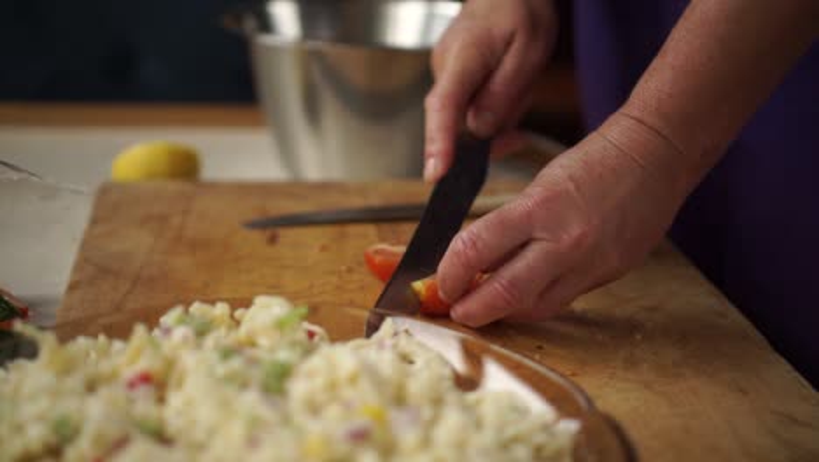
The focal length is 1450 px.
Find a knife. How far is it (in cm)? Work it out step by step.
Position in the image: (368, 212)
Edge pixels: (245, 223), (511, 195)
Size in pixels = sqrt((511 - 245)^2 + (223 - 195)^2) = 267 px
Physical size: about 20.3 cm
Distance = focal length * physical size / size in pixels = 1450 * 20.3 / 267 = 110.2 cm
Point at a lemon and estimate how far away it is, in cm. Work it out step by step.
Position in the image: (156, 163)
Edge pixels: (111, 167), (198, 160)
Size in pixels = sqrt((198 - 111)^2 + (167 - 160)^2) = 87 px
Physical size: about 7.4 cm
Distance = focal length * physical size / size in pixels = 1450 * 7.4 / 87 = 123.3 cm
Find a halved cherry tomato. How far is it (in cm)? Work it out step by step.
Position in the image: (434, 298)
Edge pixels: (419, 300), (485, 277)
Size in pixels = sqrt((485 - 419)^2 + (300 - 277)^2) = 70 px
Physical size: about 4.5 cm
Distance = focal length * physical size / size in pixels = 1450 * 4.5 / 70 = 93.2 cm
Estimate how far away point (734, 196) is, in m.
1.06
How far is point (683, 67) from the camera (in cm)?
87.3
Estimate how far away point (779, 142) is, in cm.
101.4
